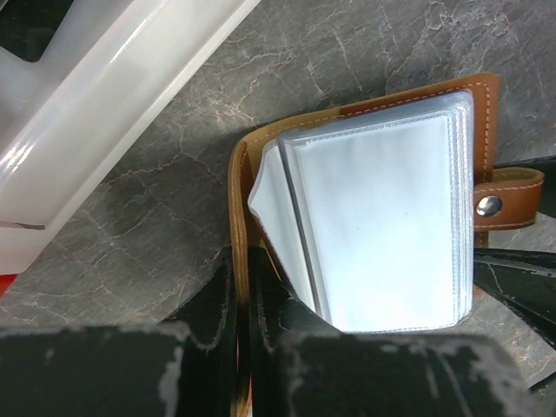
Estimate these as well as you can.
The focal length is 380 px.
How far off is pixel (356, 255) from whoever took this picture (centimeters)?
14.5 cm

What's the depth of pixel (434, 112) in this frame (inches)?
4.9 in

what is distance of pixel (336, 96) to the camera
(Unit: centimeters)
15.0 cm

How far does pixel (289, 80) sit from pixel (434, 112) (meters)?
0.051 m

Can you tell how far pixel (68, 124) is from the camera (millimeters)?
78 mm

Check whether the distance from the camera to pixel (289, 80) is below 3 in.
No

